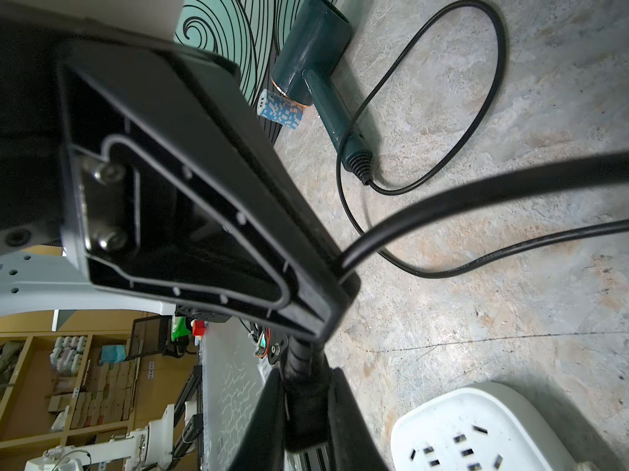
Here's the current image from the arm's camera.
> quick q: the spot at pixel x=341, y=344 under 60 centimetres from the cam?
Yes.
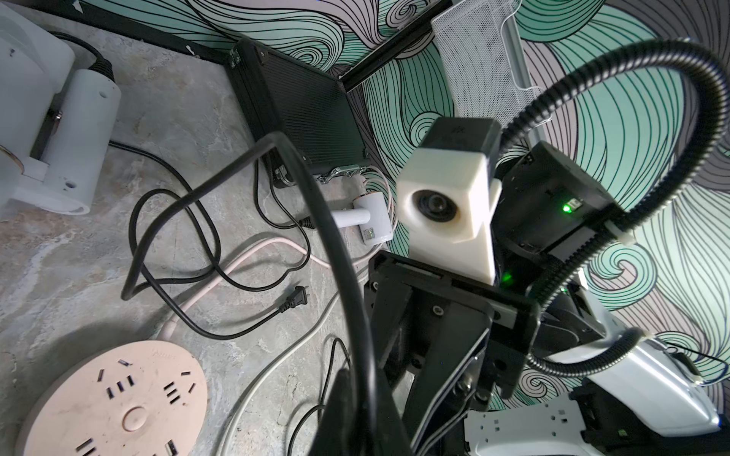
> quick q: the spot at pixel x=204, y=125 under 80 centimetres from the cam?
Yes.
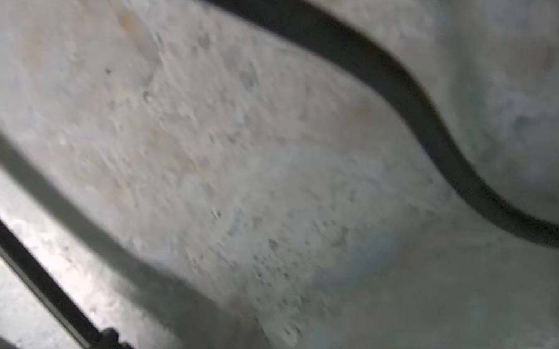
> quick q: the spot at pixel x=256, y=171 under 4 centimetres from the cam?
No.
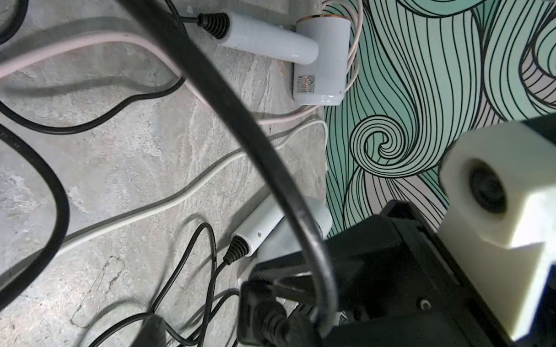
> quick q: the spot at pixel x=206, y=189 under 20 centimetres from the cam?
No.
